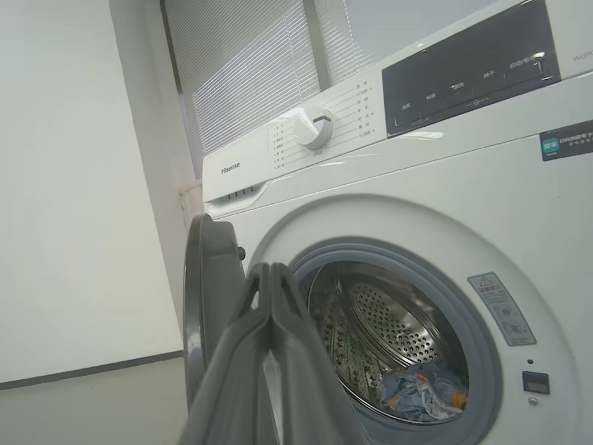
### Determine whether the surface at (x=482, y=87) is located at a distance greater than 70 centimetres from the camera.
No

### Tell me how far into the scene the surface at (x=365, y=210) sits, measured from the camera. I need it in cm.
About 39.5 centimetres

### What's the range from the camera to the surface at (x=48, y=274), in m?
About 1.247 metres

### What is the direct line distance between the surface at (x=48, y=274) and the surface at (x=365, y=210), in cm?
About 151.9 centimetres

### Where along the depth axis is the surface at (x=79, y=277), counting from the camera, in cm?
About 128.7 centimetres

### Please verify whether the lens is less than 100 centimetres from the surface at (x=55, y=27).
No

